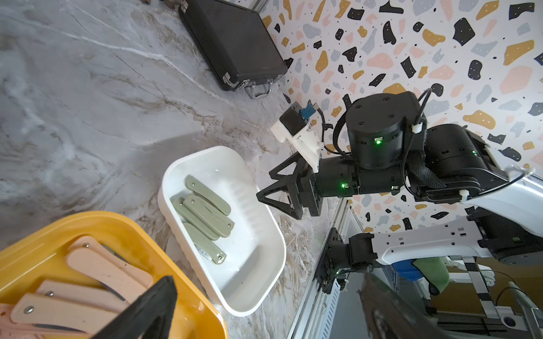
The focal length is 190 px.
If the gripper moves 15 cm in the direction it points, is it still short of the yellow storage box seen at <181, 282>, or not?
No.
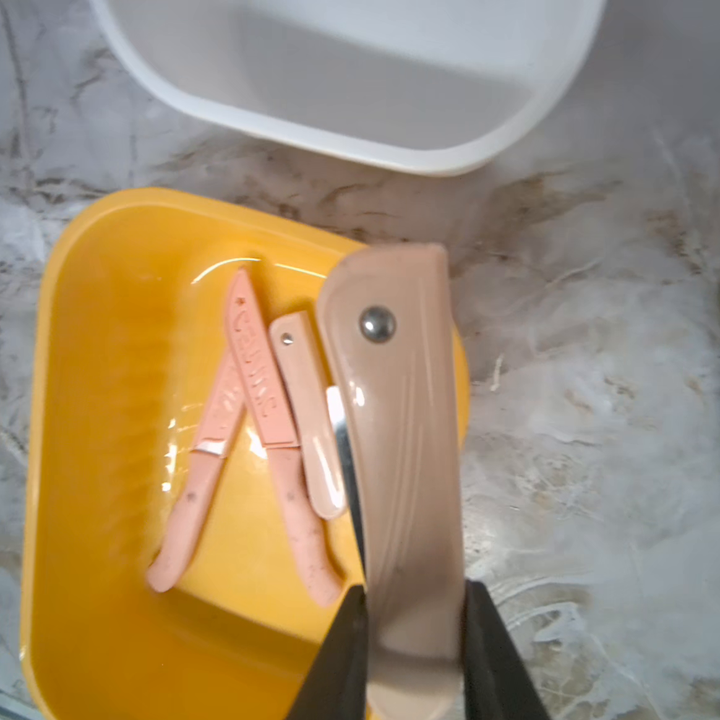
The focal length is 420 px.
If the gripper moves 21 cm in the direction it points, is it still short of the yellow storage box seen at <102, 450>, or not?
No.
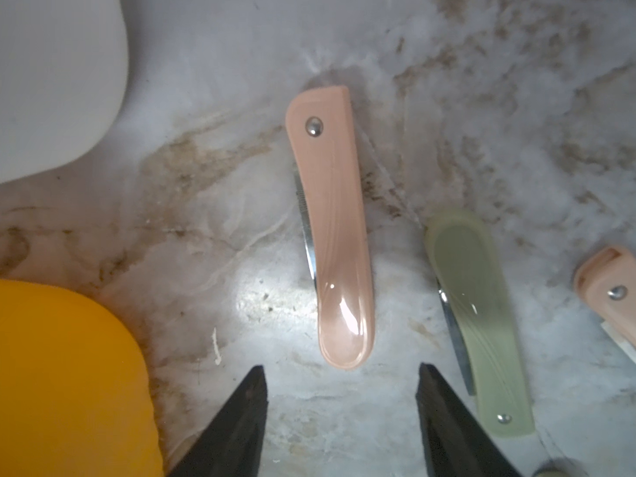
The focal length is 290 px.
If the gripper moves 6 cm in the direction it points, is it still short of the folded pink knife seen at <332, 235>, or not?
No.
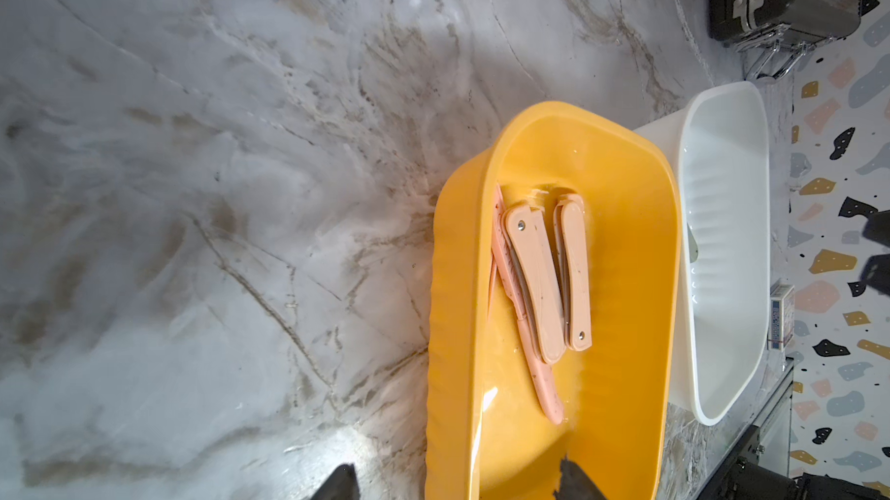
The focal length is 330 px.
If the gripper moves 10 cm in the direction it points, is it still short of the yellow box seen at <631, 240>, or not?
Yes.
